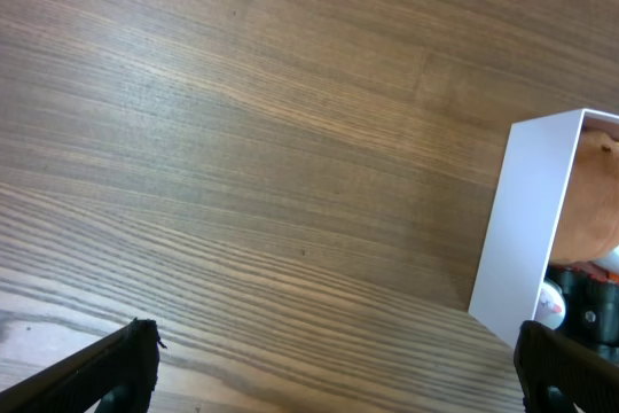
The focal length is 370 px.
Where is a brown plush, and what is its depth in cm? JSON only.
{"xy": [603, 201], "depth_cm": 28.0}
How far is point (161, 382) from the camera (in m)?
0.341
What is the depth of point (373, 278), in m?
0.355
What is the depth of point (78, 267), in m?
0.323
